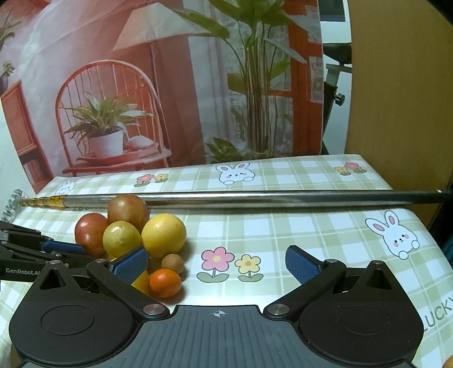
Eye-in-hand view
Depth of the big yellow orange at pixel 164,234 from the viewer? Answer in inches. It's about 9.6 in away.
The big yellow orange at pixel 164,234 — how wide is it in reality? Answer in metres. Just about 0.056 m.
